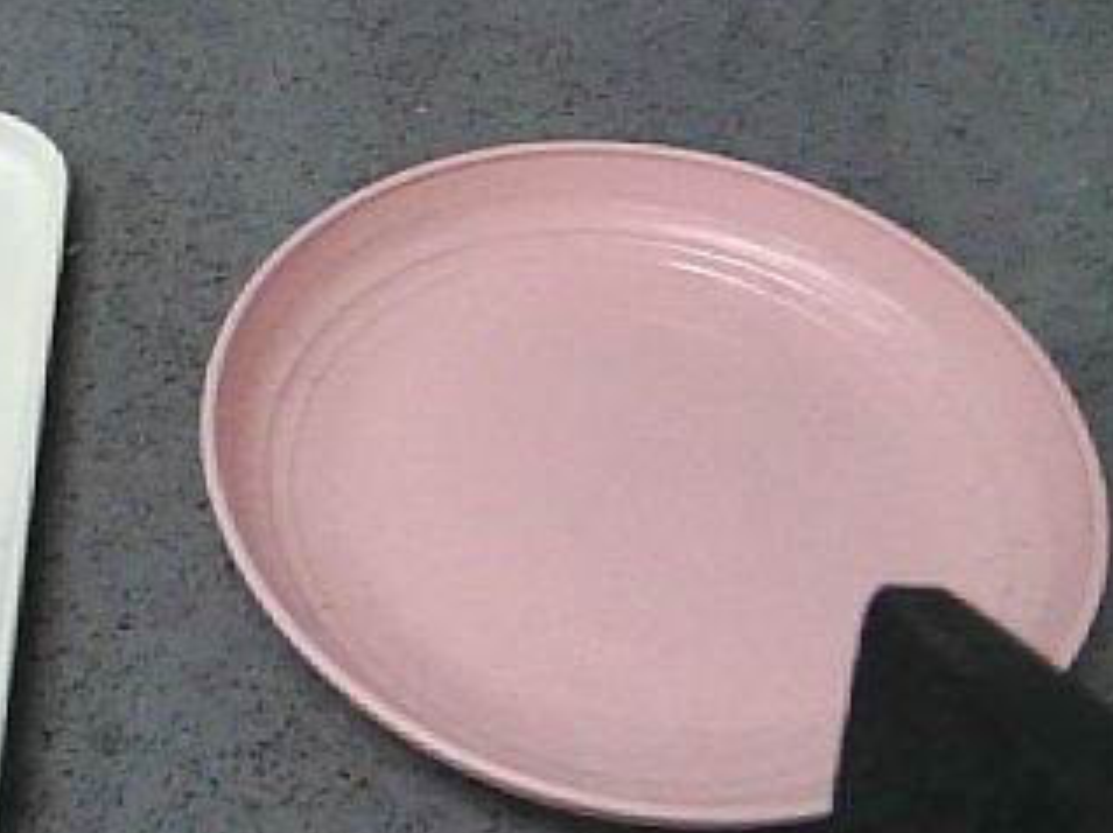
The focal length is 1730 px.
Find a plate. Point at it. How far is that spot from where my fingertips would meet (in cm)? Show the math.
Where the fingertips would meet: pixel (352, 708), depth ≈ 12.0 cm
Plate: pixel (586, 432), depth ≈ 41.6 cm
Forward = object depth − fingertip depth = 41.6 − 12.0 = 29.6 cm
Right of the fingertips ≈ 5.6 cm
Down from the fingertips ≈ 0.8 cm
Total distance = √(forward² + right² + down²) = √(29.6² + 5.6² + 0.8²) = 30.1 cm
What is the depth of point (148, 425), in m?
0.422
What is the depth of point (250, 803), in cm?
34.8
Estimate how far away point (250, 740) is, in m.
0.358
